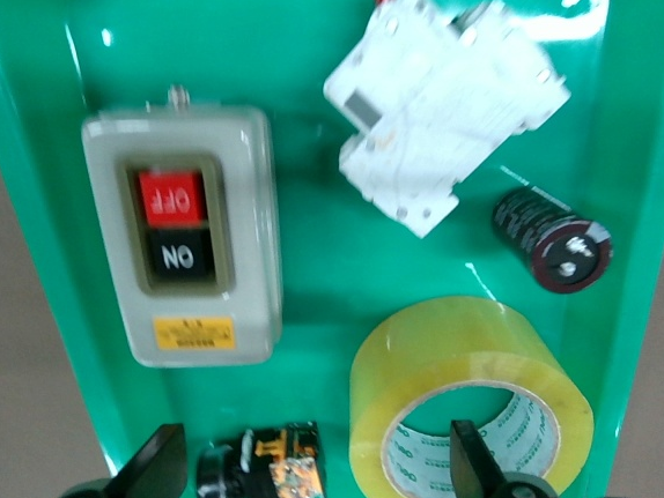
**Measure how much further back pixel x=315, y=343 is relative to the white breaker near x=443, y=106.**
7.9 centimeters

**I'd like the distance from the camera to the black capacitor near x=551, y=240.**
15.9 centimeters

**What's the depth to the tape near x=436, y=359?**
18.4 centimeters

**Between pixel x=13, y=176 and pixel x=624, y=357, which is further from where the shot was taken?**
pixel x=624, y=357

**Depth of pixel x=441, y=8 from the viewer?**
17.6 centimeters

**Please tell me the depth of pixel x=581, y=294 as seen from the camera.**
21.4 centimeters

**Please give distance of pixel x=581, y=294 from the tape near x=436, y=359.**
8.8 centimeters

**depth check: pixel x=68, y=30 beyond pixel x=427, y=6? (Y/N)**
Y

